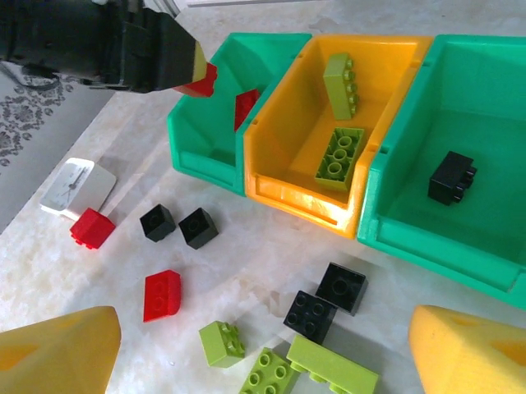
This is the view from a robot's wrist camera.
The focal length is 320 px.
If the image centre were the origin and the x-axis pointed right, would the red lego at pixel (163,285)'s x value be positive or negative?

Negative.

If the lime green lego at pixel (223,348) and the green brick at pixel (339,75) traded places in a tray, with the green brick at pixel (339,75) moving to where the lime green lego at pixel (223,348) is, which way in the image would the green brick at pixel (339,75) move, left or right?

Left.

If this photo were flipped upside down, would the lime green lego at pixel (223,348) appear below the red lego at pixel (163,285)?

No.

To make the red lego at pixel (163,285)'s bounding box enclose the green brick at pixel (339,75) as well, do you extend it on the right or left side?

Right.

